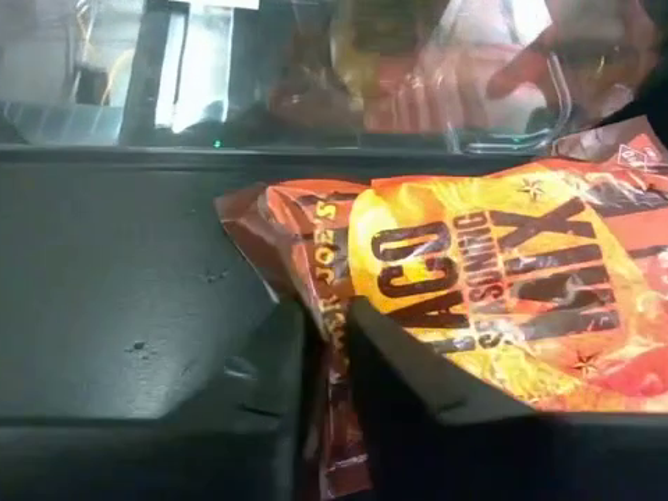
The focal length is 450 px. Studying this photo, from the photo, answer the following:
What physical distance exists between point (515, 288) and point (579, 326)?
0.015m

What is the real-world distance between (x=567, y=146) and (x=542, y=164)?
0.012 m

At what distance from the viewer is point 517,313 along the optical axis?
0.325 feet

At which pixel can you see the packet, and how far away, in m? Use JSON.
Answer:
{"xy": [514, 298], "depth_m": 0.100}

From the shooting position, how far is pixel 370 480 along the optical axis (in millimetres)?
87

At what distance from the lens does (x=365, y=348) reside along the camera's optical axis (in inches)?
3.42

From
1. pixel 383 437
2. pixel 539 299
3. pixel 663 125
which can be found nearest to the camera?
pixel 383 437

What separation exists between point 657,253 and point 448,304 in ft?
0.172

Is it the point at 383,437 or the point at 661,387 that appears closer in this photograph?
the point at 383,437

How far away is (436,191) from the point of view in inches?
4.10

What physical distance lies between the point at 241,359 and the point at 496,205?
0.068m

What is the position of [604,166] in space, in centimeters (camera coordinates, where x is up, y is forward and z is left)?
(2.1, 11.8, -6.7)

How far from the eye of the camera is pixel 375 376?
83mm

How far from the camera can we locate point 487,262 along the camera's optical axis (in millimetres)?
101

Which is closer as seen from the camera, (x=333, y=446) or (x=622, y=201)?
(x=333, y=446)

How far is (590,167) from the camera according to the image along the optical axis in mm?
117

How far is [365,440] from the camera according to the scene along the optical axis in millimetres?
89

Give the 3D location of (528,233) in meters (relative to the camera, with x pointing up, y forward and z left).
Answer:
(0.004, 0.105, -0.043)
